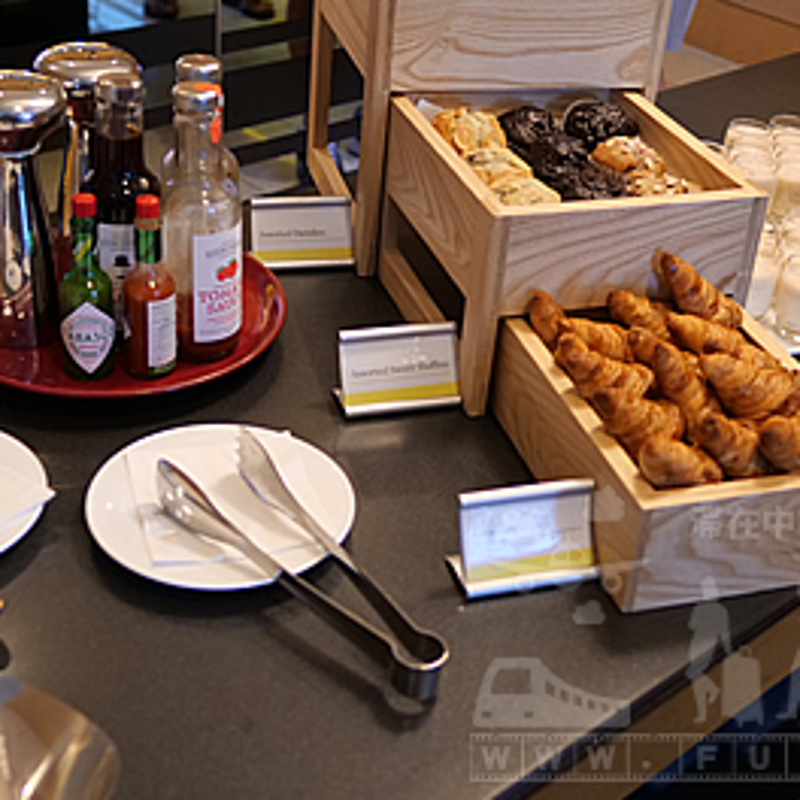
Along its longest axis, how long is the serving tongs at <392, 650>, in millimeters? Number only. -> 220
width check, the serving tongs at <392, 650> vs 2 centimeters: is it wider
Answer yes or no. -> yes
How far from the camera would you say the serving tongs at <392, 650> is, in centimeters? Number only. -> 101.2
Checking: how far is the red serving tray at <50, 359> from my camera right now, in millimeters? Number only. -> 1264
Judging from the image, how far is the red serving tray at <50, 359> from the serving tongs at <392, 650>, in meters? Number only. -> 0.407
